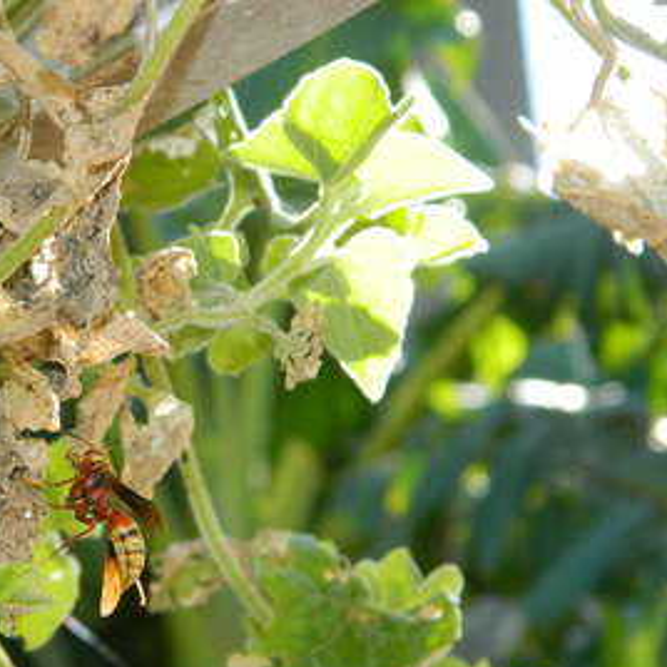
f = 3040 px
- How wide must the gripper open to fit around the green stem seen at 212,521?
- 0.3 centimetres
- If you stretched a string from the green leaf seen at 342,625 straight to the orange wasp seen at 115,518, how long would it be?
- 8.3 centimetres
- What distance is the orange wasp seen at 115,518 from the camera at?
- 41.6 centimetres
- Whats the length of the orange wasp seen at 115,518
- 2.5 centimetres
